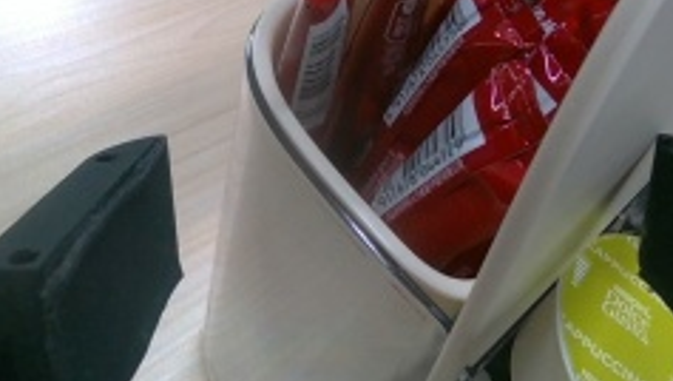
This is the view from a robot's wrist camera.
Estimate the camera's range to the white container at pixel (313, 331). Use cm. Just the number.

13.3

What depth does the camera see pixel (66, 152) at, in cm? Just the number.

25.1

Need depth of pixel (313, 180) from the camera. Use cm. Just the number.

10.4

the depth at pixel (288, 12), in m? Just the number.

0.123

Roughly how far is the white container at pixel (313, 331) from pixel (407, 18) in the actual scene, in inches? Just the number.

2.7

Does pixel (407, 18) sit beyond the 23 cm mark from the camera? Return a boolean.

False

